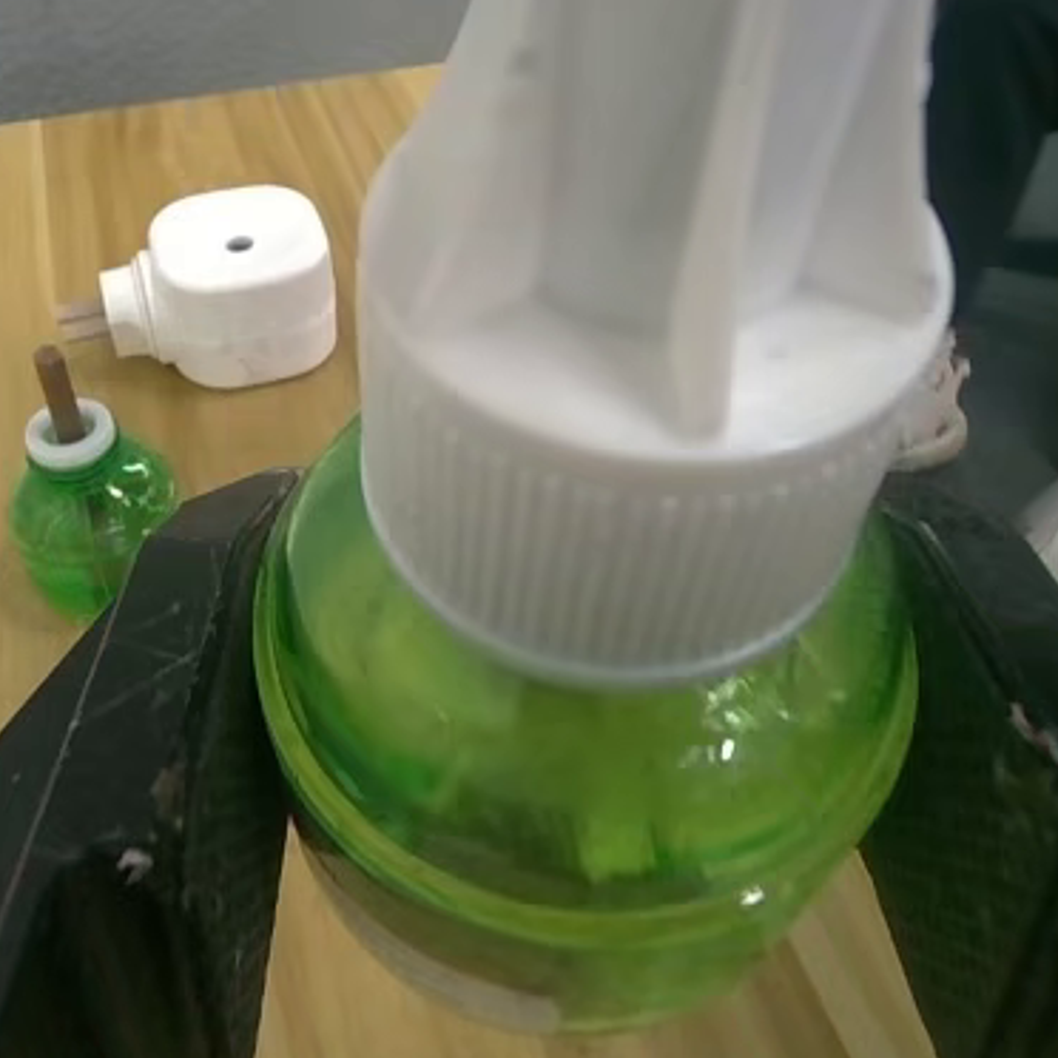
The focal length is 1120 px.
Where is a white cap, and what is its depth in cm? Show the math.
Position in the image: (581, 260)
Edges: (375, 184), (929, 210)
Apparent span = sqrt((929 - 375)^2 + (210 - 184)^2) = 555 px
Physical span ≈ 2.9 cm
Depth = focal length * physical span / apparent span = 1120 * 2.9 / 555 = 5.9 cm
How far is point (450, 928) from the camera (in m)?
0.07
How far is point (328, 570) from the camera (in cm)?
6.6
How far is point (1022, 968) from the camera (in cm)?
6.2
